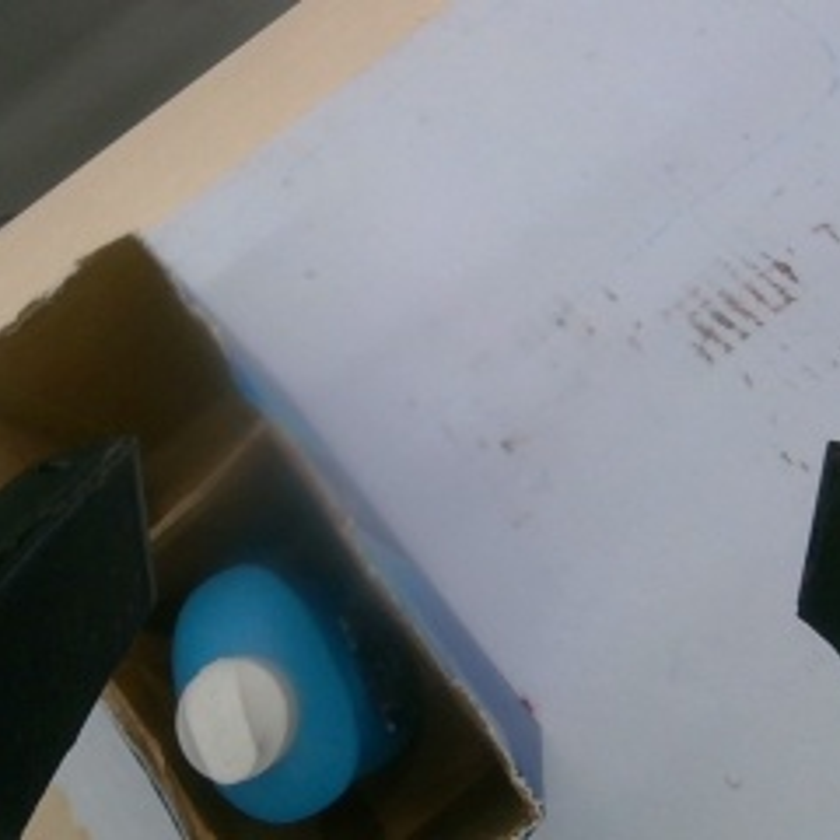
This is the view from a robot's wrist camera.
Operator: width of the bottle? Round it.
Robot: The bottle has a width of 8 cm.
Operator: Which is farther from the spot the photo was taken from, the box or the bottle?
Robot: Of the box and the bottle, the more distant from the viewpoint is the box.
